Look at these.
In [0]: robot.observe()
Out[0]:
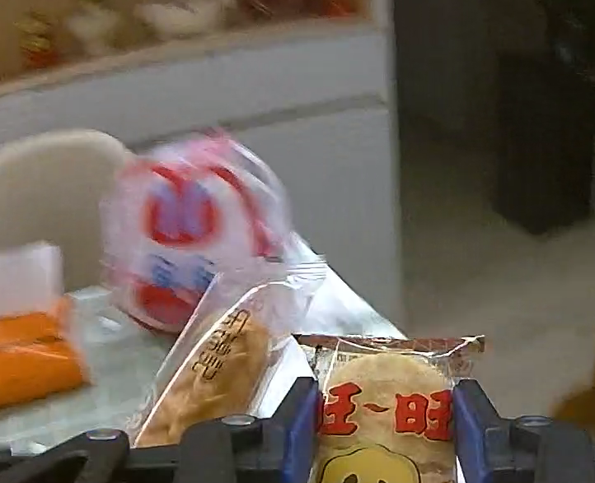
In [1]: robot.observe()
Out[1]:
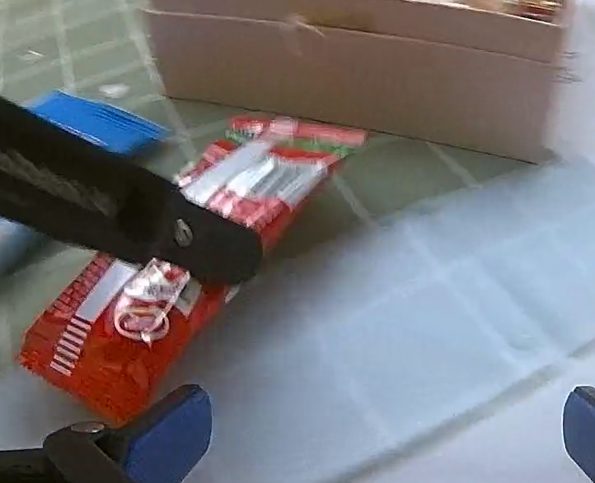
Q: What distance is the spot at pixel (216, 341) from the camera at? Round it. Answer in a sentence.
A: The spot at pixel (216, 341) sits 0.2 meters from the camera.
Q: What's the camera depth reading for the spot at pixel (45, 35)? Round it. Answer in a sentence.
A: The spot at pixel (45, 35) has a depth from the camera of 0.4 meters.
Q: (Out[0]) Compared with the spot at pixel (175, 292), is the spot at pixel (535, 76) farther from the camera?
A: yep
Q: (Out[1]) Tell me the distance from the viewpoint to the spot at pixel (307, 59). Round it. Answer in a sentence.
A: The estimated depth of the spot at pixel (307, 59) from the camera is 0.3 meters.
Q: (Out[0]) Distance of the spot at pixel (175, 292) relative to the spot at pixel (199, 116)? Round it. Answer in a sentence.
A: The straight-line distance between the spot at pixel (199, 116) and the spot at pixel (175, 292) is 0.9 meters.
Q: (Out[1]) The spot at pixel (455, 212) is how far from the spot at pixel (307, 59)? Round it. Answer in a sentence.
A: Measured point to point, the spot at pixel (307, 59) and the spot at pixel (455, 212) are 0.1 meters apart.
